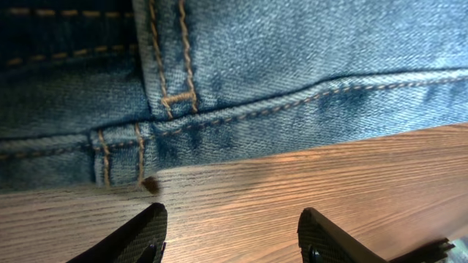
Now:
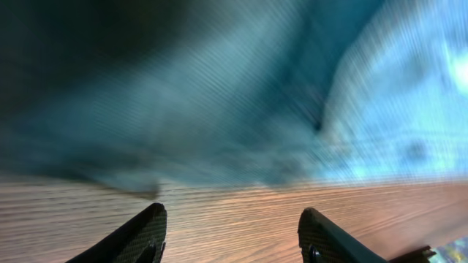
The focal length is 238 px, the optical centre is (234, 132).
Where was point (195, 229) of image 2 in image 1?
hidden
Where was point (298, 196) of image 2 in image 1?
[247, 205]
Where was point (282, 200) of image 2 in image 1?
[226, 211]
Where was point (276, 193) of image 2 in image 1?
[214, 205]
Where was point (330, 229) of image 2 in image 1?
on the gripper
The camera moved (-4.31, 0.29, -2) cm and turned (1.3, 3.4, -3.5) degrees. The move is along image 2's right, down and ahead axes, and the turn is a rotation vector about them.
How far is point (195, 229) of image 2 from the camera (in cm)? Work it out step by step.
In image 1: hidden, so can't triangulate
Depth by eye ≈ 12.9 cm
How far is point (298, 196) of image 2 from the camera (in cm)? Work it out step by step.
In image 1: (247, 205)
Lens distortion: small
Corrected for the turn = (247, 205) rotated by (-1.3, -3.4, 3.5) degrees = (228, 211)
Disparity in x = 228 - 298 = -70 px
Pixels from centre = 228 - 234 = -6 px
Depth = (focal length × move right - pixels from centre × move ahead) / disparity = (238 × (-4.31) - (-6) × (-2)) / (-70) = (-1025.78 - 12) / (-70) = -1037.78 / (-70) = 14.8 cm
